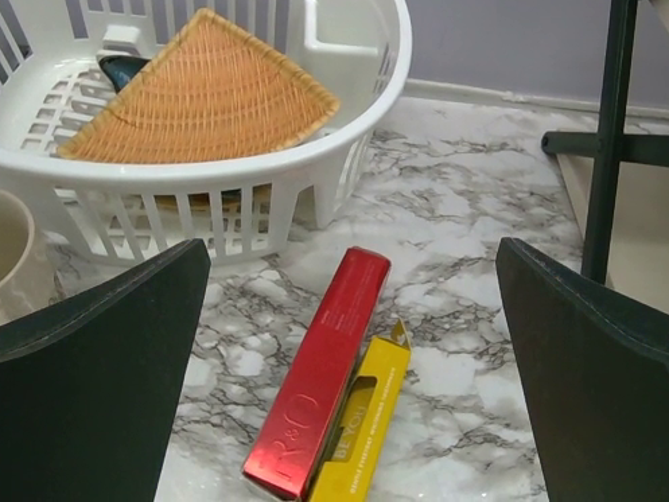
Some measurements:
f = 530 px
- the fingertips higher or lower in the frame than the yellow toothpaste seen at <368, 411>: higher
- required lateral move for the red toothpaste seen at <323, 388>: left
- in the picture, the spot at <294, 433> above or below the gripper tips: below
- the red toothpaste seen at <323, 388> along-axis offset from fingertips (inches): 2
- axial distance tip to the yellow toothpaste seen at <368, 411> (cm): 3
